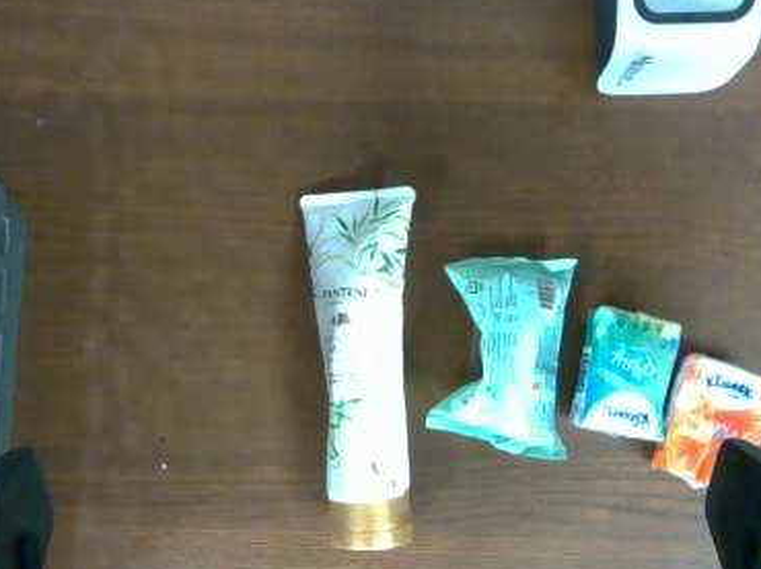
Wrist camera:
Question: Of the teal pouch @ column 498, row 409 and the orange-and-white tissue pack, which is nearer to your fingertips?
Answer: the teal pouch

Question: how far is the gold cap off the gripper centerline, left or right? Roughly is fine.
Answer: left 7 mm

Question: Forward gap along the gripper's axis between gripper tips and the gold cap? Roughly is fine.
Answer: about 199 mm

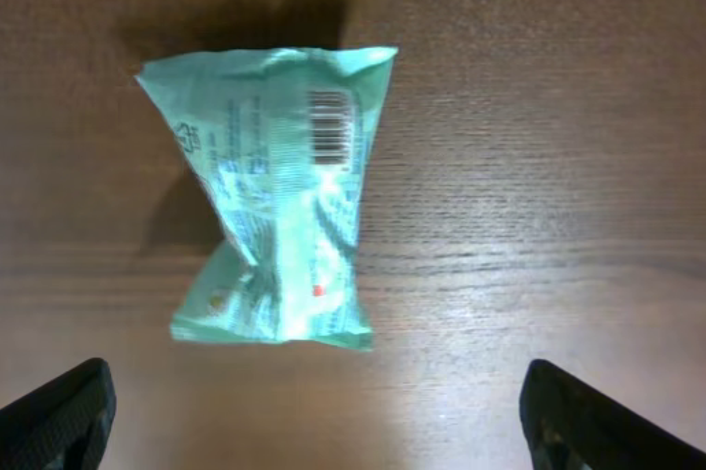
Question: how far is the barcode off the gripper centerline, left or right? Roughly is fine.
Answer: right 5 mm

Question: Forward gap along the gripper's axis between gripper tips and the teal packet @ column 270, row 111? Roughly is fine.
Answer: about 54 mm

